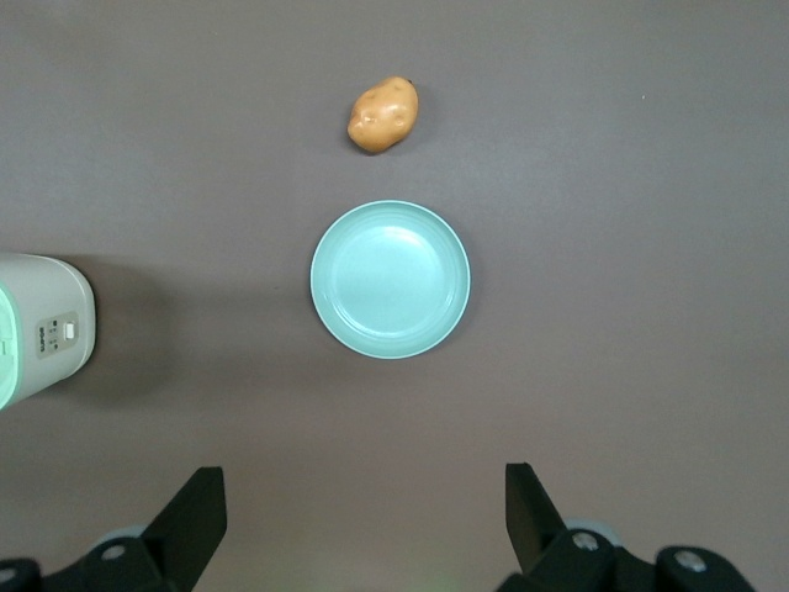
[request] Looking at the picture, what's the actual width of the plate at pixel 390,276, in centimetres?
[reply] 19.7
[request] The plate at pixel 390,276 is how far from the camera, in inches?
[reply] 23.6
